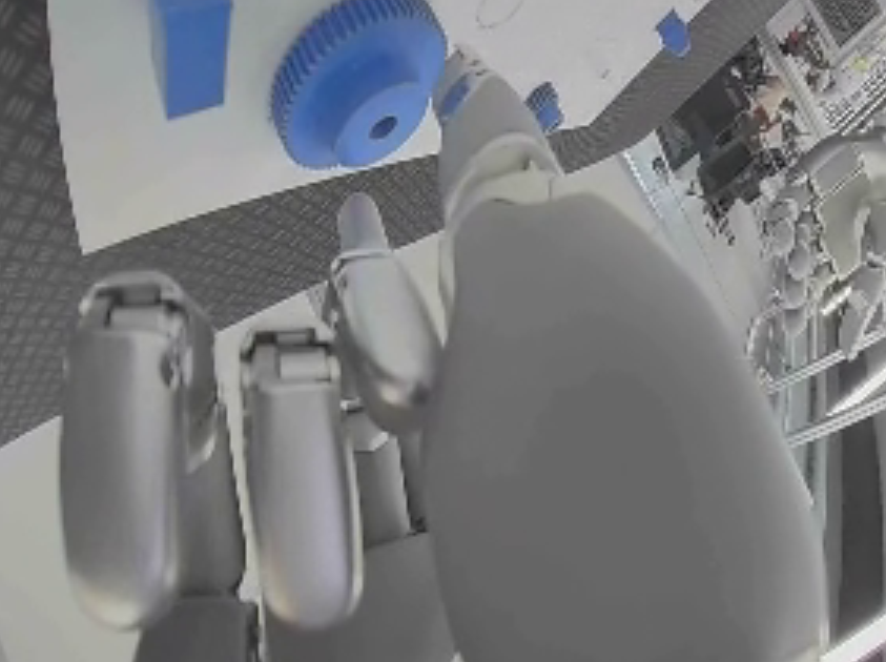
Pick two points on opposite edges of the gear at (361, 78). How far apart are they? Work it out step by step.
Physical size: about 5.7 cm
Endpoints: (286, 154), (431, 9)
Size in pixels = sqrt((431 - 286)^2 + (154 - 9)^2) = 205 px
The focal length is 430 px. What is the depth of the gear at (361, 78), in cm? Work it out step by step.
Depth = focal length * physical size / size in pixels = 430 * 5.7 / 205 = 12.0 cm
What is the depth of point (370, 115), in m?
0.121
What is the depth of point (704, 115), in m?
1.588
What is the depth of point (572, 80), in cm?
27.2
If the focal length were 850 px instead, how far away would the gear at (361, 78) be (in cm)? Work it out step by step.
Depth = focal length * physical size / size in pixels = 850 * 5.7 / 205 = 23.6 cm
